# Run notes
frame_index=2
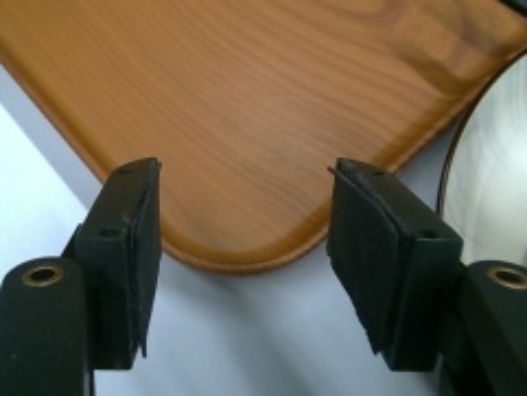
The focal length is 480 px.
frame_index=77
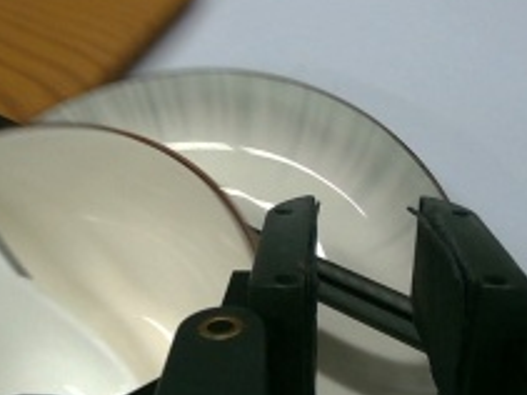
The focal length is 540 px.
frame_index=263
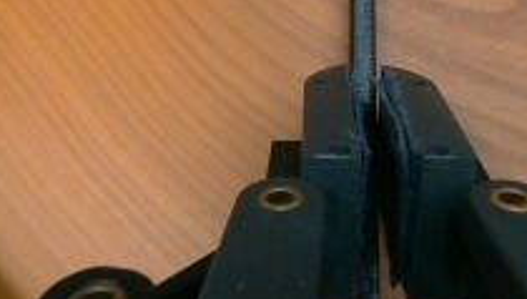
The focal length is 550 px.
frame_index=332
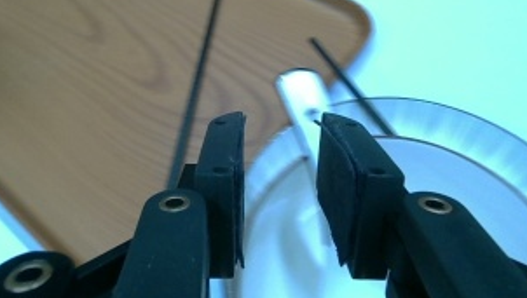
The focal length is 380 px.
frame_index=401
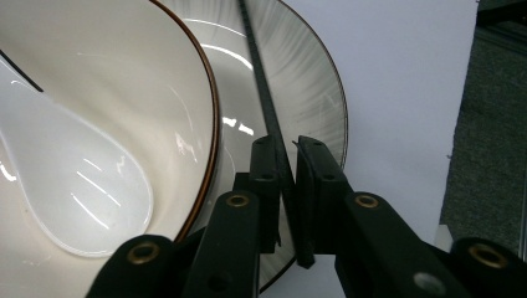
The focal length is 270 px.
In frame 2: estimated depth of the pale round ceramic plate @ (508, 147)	149 mm
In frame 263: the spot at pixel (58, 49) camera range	126 mm
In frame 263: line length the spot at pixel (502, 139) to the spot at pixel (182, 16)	76 mm
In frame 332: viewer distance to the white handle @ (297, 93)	148 mm
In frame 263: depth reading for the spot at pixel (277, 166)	88 mm
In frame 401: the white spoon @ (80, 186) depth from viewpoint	108 mm
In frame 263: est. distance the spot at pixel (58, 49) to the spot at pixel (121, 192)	36 mm
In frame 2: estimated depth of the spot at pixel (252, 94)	166 mm
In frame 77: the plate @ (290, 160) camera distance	196 mm
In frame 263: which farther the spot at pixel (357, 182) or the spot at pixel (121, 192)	the spot at pixel (121, 192)
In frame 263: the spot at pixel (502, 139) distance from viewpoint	111 mm
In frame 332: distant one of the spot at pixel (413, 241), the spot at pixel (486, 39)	the spot at pixel (486, 39)
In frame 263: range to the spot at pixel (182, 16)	124 mm
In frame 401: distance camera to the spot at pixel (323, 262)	131 mm
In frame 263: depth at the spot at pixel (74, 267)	117 mm
